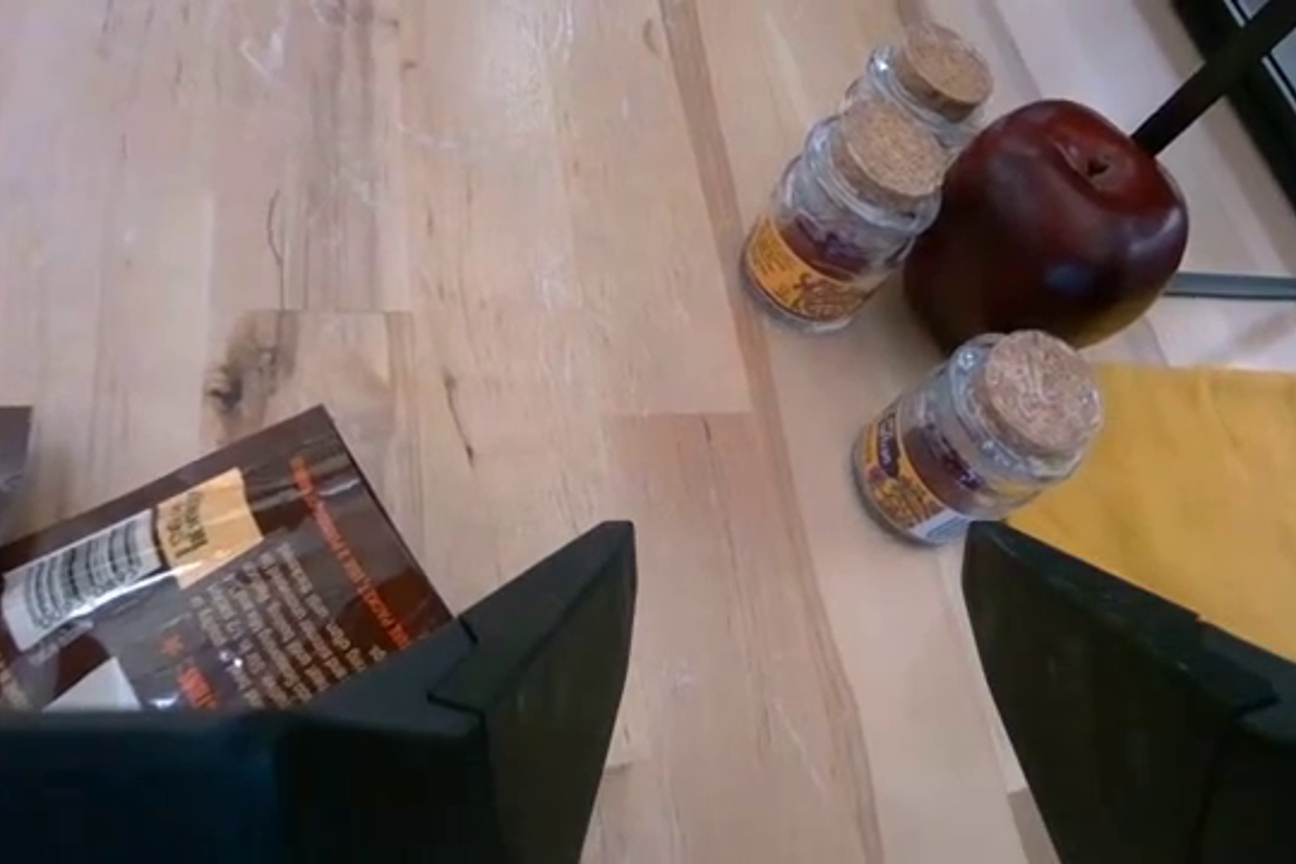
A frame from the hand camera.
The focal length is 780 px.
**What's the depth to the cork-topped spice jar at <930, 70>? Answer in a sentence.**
The z-distance from the camera to the cork-topped spice jar at <930, 70> is 21 cm.

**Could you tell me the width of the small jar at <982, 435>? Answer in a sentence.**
The physical width of the small jar at <982, 435> comes out to 4 cm.

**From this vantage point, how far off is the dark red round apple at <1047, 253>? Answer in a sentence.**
From the viewpoint of this photo, the dark red round apple at <1047, 253> is 20 cm away.

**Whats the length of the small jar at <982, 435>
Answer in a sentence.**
Tip to tip, the small jar at <982, 435> measures about 6 cm.

